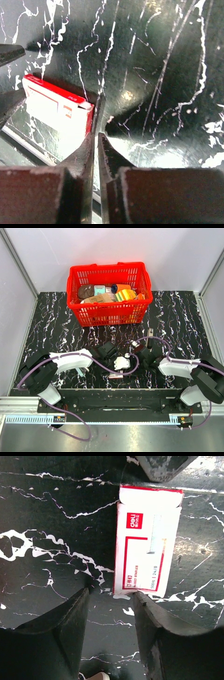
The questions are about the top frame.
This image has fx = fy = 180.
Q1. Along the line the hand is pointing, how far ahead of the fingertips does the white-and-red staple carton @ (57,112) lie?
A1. Roughly 23 millimetres

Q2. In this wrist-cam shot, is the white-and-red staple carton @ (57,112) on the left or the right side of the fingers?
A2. Left

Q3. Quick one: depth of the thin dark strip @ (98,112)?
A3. Roughly 148 millimetres

